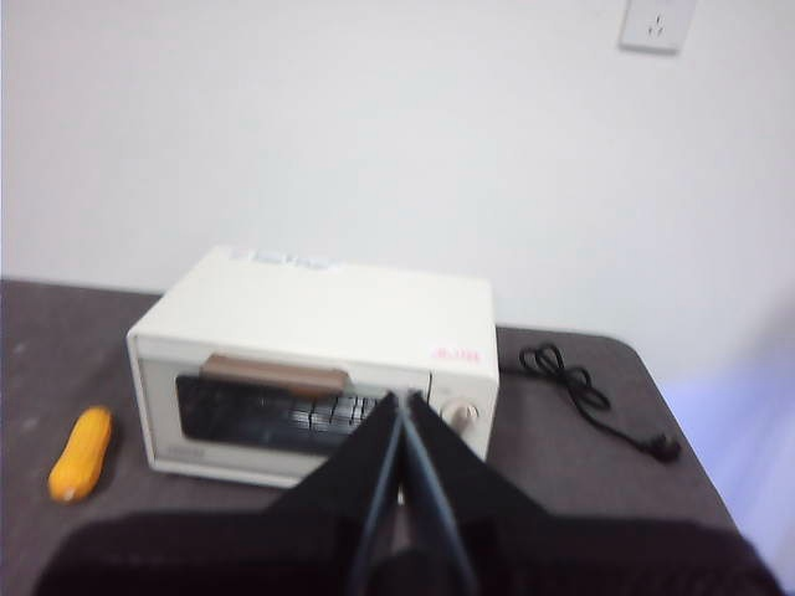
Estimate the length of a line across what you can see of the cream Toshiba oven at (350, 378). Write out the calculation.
Real size: about 35.4 cm
Opposite edges: (129, 351), (495, 397)
Size in pixels = sqrt((495 - 129)^2 + (397 - 351)^2) = 369 px
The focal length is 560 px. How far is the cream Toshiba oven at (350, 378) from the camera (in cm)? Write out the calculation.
Distance = focal length * real size / size in pixels = 560 * 35.4 / 369 = 53.7 cm
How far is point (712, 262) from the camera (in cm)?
94.4
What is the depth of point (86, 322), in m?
0.884
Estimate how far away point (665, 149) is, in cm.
86.1
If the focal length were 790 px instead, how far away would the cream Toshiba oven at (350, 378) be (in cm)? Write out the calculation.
Distance = focal length * real size / size in pixels = 790 * 35.4 / 369 = 75.8 cm
